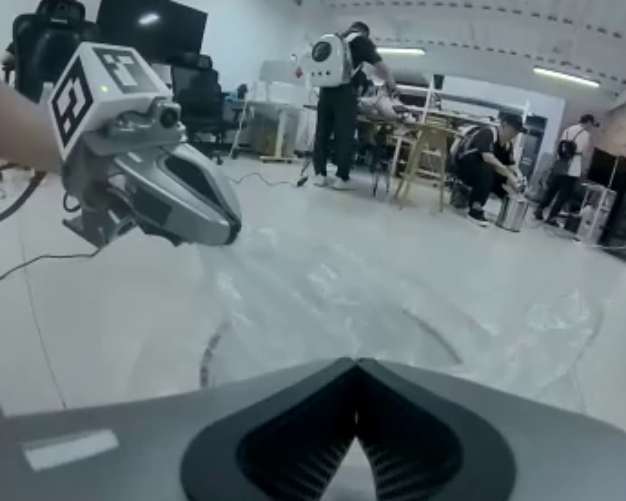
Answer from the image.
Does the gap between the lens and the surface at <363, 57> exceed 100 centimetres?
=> yes
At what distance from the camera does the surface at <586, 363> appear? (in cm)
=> approximately 55.6 centimetres
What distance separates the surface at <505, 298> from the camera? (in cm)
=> approximately 92.0 centimetres
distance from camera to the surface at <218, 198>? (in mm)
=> approximately 226 millimetres
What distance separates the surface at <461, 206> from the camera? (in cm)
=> approximately 263.2 centimetres
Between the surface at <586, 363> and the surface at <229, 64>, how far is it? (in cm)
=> approximately 471.2 centimetres
